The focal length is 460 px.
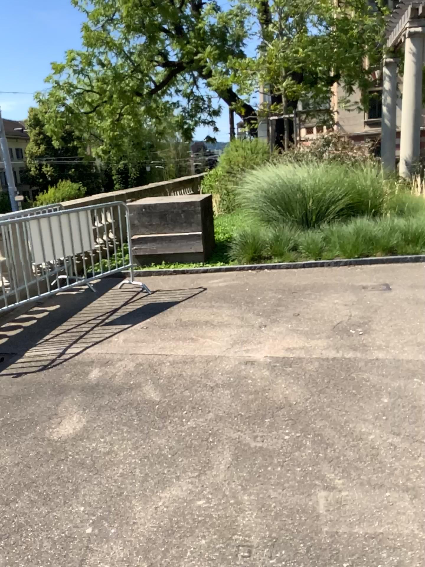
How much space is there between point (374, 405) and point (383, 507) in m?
0.83

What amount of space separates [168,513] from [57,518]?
50 cm

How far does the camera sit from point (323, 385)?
297cm

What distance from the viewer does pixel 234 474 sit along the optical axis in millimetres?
2207

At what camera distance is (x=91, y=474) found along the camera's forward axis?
232cm

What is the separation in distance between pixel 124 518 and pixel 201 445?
0.59 meters

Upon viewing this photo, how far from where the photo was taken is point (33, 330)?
180 inches

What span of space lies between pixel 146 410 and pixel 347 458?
126 cm

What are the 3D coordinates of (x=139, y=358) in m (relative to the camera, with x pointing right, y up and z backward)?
(-0.57, -0.65, -3.67)

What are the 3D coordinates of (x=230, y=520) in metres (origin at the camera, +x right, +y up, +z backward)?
(0.08, -1.01, -1.92)

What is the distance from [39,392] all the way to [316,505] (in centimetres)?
212

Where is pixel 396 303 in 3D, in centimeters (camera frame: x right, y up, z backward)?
(169, -24, -422)

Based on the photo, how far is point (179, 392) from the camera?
10.1 feet

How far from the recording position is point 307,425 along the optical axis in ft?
8.33

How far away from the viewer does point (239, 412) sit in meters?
2.76

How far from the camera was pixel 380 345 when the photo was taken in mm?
3465

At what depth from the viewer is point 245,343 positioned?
3752 millimetres

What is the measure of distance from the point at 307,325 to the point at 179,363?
3.86ft
